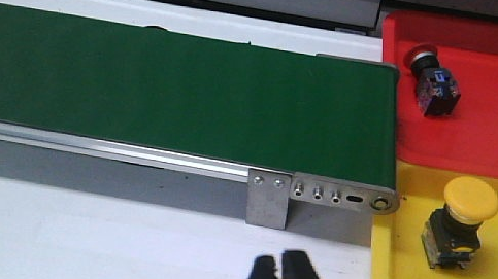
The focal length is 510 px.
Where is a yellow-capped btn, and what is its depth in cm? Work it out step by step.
Pixel: (450, 238)
Endpoints: (438, 266), (479, 179)
Size in the image = √((479 − 438)² + (266 − 179)²) = 96 px
True size ≈ 7.6 cm
Distance from the camera = focal length × true size / size in the image = 510 × 7.6 / 96 = 40.4 cm
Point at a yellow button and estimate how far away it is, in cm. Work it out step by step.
Pixel: (472, 202)
Endpoints: (463, 176), (480, 222)
Size in the image = √((480 − 463)² + (222 − 176)²) = 49 px
True size ≈ 3.7 cm
Distance from the camera = focal length × true size / size in the image = 510 × 3.7 / 49 = 38.5 cm
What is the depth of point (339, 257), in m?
0.41
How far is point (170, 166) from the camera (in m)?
0.39
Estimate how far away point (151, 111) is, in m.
0.41
